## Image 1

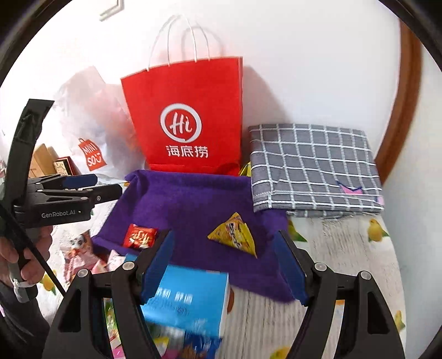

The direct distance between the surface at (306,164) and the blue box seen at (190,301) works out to 33.8 cm.
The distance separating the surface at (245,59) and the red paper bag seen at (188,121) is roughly 19.8 cm.
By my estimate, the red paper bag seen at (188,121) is 29.6 cm from the camera.
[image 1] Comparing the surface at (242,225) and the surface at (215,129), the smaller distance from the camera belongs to the surface at (242,225).
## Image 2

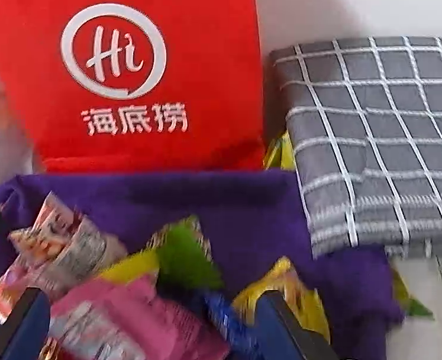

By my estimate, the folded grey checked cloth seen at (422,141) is 30.4 cm from the camera.
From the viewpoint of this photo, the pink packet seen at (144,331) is 19.2 cm away.
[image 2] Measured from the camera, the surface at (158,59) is 26.4 cm away.
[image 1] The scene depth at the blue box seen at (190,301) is 16.8 cm.
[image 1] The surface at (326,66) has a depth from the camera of 26.6 cm.
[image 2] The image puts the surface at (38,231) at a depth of 25.4 cm.
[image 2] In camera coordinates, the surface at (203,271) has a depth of 24.8 cm.
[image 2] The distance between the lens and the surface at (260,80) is 28.2 cm.
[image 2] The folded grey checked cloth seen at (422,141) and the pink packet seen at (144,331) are 28.7 cm apart.
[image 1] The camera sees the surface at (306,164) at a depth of 34.3 cm.
